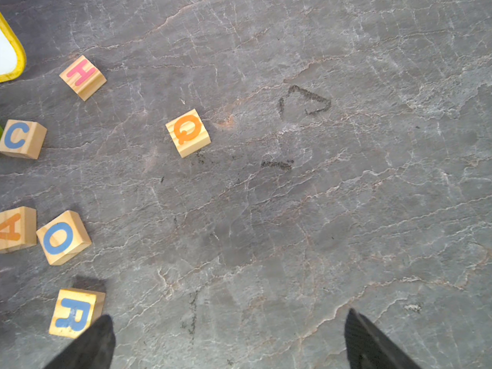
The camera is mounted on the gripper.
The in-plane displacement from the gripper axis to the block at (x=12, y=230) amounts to 0.179 metres left and 0.041 metres down.
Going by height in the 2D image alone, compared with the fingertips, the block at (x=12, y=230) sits higher.
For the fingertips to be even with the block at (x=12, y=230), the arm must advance 0.112 metres.
